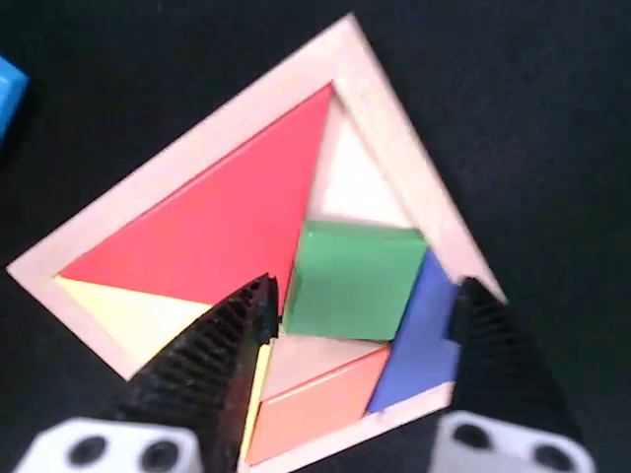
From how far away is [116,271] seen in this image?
5.50 inches

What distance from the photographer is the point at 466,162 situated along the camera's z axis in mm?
131

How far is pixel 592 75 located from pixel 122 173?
0.135 m

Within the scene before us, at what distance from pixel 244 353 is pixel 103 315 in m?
0.070

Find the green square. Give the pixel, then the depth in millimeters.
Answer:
(351, 281), 137 millimeters

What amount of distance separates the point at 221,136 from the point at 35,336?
10.2 centimetres

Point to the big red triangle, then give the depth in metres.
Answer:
(218, 221), 0.133 metres

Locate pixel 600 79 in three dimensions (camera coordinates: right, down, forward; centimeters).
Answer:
(7.9, -4.1, 12.1)

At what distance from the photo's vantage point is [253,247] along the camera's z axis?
0.137 m

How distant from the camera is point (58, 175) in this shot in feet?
0.439

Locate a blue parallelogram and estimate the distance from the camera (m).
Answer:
(418, 340), 0.151 m

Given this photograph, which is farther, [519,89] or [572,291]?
[572,291]

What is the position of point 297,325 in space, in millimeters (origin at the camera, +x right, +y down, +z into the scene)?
(-4, 31, 144)

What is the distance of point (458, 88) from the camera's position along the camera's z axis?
12.2 centimetres

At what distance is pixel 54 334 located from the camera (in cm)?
15.8

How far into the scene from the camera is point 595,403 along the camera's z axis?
170 millimetres

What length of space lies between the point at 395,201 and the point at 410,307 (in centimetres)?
3.6

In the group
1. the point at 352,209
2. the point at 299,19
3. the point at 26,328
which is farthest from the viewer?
the point at 26,328

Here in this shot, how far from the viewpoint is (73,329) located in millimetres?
149
